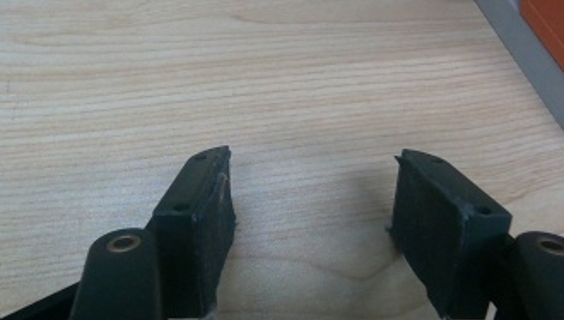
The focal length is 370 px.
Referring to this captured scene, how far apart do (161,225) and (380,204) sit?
0.07 m

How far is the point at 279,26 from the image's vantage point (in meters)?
0.15

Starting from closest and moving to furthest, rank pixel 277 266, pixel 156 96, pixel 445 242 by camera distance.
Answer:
pixel 445 242 → pixel 277 266 → pixel 156 96

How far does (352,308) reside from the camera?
97mm

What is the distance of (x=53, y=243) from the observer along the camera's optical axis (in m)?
0.10

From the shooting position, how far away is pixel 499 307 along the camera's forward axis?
0.207 feet

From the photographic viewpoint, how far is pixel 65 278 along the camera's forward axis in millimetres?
99

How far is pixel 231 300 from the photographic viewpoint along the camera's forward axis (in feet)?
0.32

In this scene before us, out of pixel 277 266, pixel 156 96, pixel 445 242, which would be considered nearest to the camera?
pixel 445 242

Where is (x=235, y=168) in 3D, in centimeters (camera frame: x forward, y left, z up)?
(11.8, 1.5, -0.3)

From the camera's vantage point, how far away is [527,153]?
123mm

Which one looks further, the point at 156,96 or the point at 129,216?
the point at 156,96

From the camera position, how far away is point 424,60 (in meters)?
0.14

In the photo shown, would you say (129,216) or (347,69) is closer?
(129,216)

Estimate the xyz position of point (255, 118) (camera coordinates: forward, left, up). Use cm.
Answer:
(12.8, 0.9, 1.4)

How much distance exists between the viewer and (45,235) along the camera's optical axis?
4.14 inches

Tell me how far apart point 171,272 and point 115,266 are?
1.3 cm

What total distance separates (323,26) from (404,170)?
0.289ft

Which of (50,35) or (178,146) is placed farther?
(50,35)

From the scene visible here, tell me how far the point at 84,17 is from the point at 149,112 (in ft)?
0.19

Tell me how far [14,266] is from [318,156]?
93 millimetres

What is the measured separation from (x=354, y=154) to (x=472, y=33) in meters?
0.08

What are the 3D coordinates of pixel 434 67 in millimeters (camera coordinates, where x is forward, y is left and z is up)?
(142, -58, 35)
